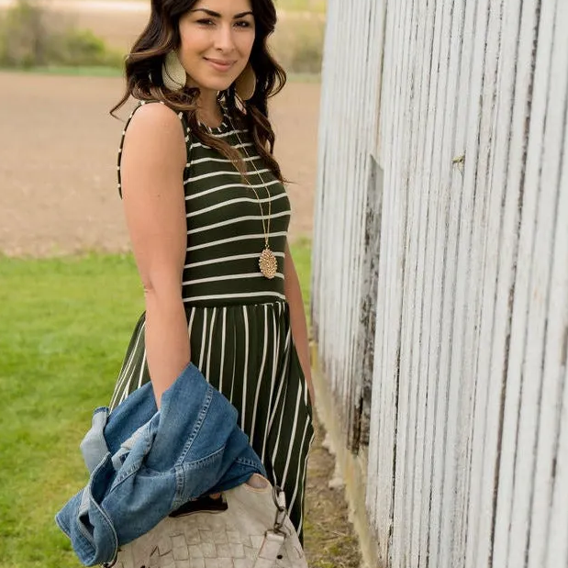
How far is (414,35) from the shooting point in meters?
3.73

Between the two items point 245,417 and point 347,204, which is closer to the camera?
point 245,417

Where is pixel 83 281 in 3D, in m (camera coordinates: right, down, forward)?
(-2.12, -0.03, 12.26)

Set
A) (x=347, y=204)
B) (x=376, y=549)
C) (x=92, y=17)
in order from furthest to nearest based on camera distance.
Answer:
(x=92, y=17) > (x=347, y=204) > (x=376, y=549)

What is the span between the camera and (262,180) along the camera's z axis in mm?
2793

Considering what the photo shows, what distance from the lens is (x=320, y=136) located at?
7450 millimetres

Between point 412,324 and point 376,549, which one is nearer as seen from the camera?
point 412,324

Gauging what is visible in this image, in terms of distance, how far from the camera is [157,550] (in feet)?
8.67

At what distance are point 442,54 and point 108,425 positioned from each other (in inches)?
53.9

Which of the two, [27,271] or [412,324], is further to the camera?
[27,271]

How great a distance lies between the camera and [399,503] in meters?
3.58

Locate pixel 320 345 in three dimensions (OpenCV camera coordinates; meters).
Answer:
(0.22, 0.37, 6.89)

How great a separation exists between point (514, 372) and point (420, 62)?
66.0 inches

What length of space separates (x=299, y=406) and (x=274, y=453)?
0.13 m

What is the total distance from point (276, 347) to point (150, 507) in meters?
0.56

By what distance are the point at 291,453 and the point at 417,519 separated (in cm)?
55

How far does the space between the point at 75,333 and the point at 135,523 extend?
678 cm

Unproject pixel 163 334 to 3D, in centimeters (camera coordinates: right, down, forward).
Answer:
(-27, 11, 255)

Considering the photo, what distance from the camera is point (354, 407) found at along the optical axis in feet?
17.1

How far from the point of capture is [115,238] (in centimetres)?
1609

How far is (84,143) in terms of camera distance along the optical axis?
951 inches

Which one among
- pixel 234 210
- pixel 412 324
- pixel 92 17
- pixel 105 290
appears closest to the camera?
pixel 234 210

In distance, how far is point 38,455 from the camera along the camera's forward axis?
20.3ft
